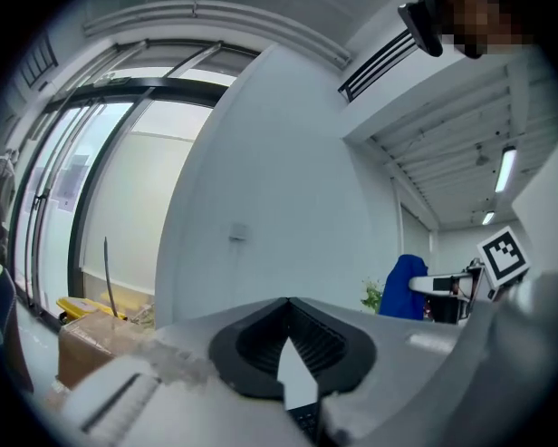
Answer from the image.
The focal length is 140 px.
Query: Tell me the distance from the viewpoint to the spot at column 198, row 150. Round it. Don't use digits.
Result: twenty-six inches
Query: How far away does the spot at column 215, row 295 sit from the point where this was shot? Round it. Don't use digits.
Result: twenty-three inches
Query: Camera-to-spot at column 301, row 140 range? Round it. Don't use digits.
Result: thirty-eight inches
Query: What's the distance from my viewpoint to the spot at column 158, row 212? Round it. Don't use digits.
Result: thirty-one inches
Query: Depth reading at the spot at column 239, row 155? Round it. Don't use digits.
Result: thirty inches
